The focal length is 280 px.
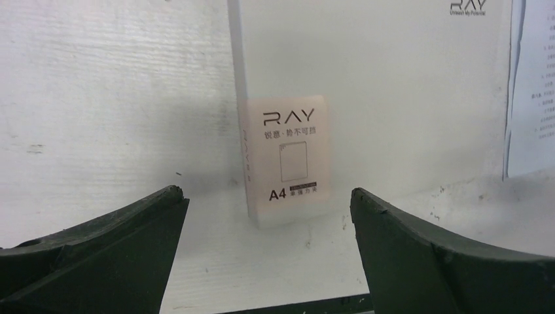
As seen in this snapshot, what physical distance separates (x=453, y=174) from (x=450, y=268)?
24.9 cm

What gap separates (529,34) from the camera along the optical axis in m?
0.260

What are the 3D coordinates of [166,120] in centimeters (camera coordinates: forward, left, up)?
(19.3, 7.5, 2.8)

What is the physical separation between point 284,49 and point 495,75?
0.683 feet

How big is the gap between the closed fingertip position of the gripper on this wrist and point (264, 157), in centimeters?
5.1

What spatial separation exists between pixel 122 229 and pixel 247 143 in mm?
115

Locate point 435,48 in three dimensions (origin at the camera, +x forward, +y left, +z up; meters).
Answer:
(0.237, -0.135, 0.095)

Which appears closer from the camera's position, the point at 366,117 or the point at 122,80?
the point at 122,80

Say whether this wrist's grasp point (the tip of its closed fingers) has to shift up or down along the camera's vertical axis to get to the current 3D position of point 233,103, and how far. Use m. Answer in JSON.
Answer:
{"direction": "up", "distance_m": 0.058}

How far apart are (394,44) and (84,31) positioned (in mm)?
220

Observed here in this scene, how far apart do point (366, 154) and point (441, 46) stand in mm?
111

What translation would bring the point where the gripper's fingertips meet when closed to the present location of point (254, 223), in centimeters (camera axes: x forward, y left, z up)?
(6.7, 1.1, -3.1)

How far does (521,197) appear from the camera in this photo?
0.308 metres

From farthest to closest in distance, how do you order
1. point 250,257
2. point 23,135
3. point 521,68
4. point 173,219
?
point 521,68 → point 250,257 → point 23,135 → point 173,219

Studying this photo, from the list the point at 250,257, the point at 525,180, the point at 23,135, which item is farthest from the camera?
the point at 525,180

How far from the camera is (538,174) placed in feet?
1.006

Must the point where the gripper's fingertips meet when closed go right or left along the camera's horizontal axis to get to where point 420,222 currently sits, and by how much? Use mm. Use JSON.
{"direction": "right", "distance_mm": 54}

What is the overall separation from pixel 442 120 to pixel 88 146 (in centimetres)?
28.4

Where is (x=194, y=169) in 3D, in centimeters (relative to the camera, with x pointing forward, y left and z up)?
(20.5, 5.9, -0.7)

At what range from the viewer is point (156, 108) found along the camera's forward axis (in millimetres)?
189

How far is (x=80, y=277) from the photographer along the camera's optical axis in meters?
0.071

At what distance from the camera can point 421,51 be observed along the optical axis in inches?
9.20

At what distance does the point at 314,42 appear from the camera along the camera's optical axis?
0.208 m

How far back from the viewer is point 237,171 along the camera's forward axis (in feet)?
0.702

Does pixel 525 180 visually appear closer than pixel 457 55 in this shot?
No

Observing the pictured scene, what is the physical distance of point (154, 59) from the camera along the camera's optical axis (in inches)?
7.19
